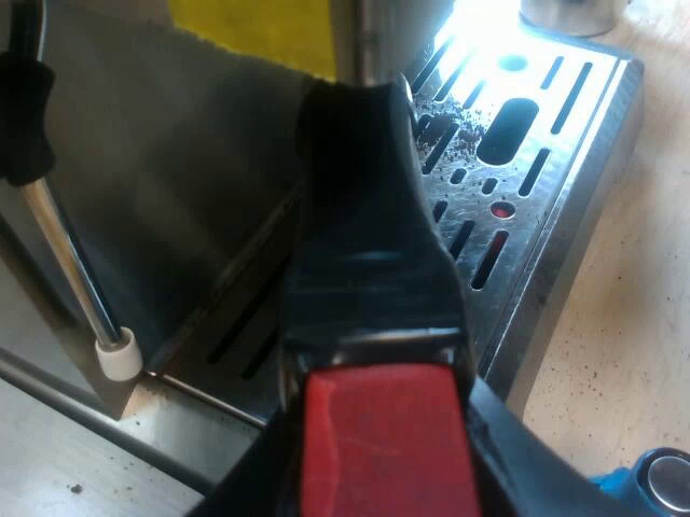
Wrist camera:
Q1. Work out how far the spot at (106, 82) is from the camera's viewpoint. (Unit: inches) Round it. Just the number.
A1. 7

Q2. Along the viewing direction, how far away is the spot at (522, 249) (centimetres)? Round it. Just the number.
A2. 29

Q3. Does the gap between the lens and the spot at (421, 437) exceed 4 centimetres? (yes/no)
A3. yes

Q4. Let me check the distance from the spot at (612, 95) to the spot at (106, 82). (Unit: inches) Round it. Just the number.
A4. 11

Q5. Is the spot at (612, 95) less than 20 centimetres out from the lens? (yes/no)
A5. no

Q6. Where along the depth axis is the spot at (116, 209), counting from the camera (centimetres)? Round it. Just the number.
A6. 21

